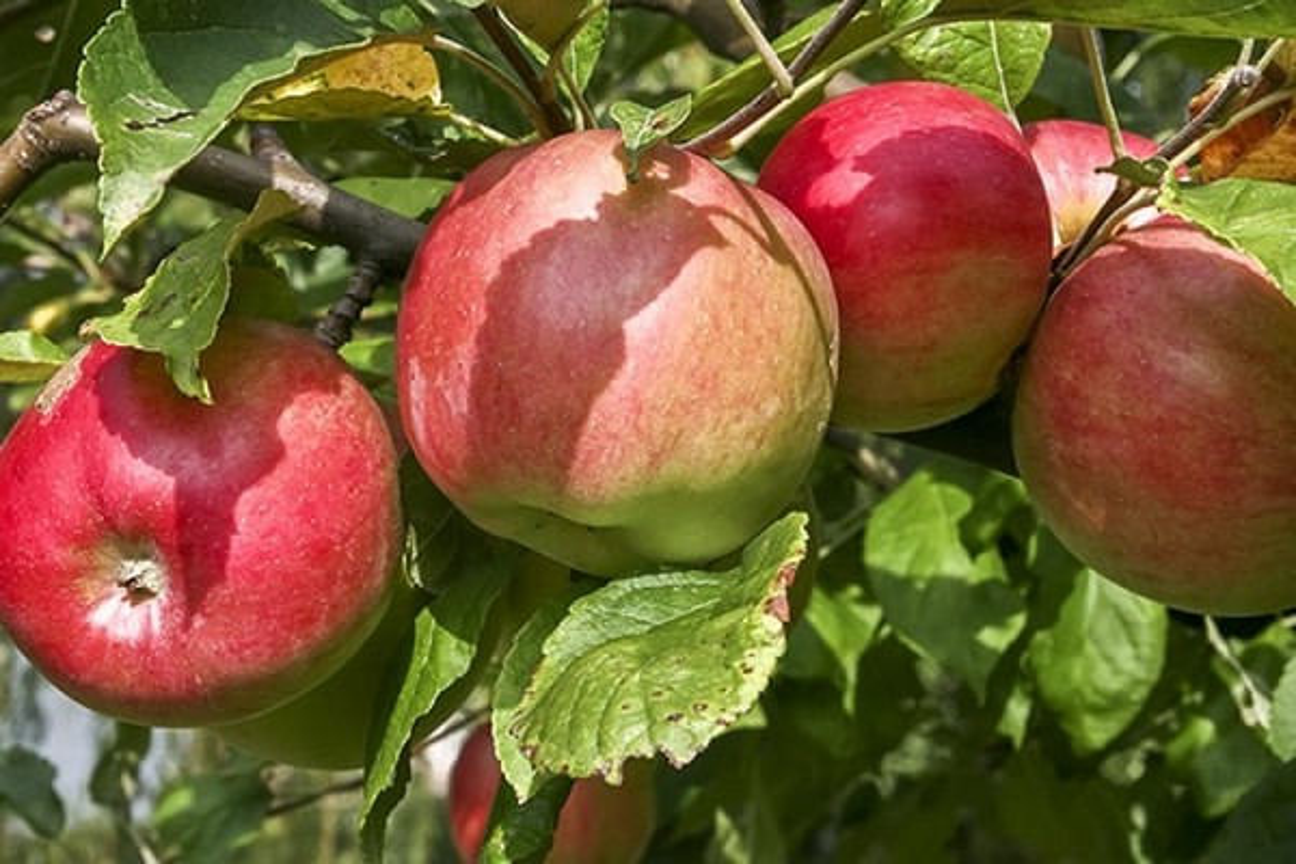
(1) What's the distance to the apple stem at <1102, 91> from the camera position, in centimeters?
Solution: Approximately 58.2 cm
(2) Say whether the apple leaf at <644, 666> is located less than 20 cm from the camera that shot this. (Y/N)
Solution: N
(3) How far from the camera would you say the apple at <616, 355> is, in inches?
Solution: Approximately 20.7 in
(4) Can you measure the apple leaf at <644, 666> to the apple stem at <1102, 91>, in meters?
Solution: Approximately 0.153 m
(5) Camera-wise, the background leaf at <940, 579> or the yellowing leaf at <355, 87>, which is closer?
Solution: The yellowing leaf
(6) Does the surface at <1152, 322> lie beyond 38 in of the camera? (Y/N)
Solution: N
